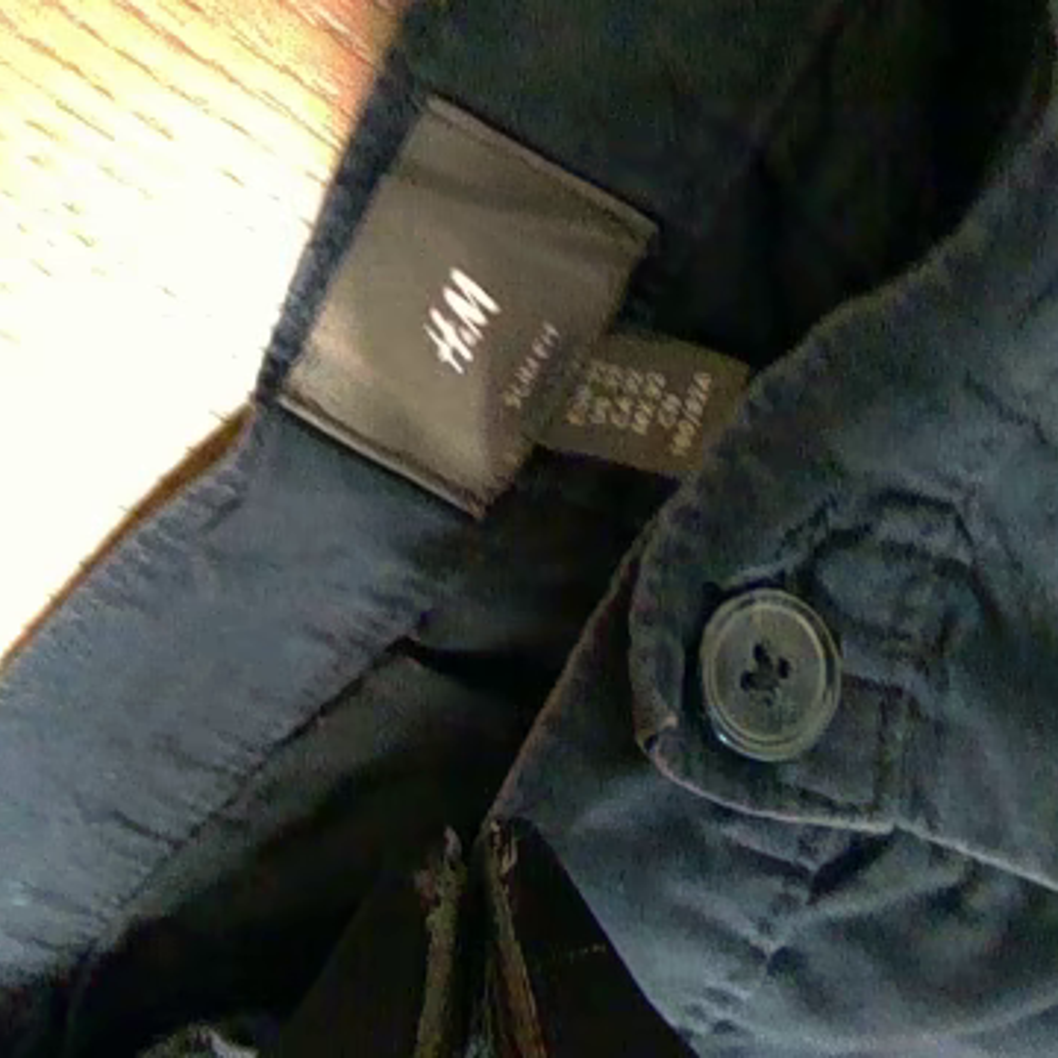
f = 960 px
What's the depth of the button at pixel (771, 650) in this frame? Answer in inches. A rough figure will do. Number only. 5
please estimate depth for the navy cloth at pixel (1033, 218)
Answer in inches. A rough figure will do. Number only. 4
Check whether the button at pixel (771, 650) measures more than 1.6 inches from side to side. no
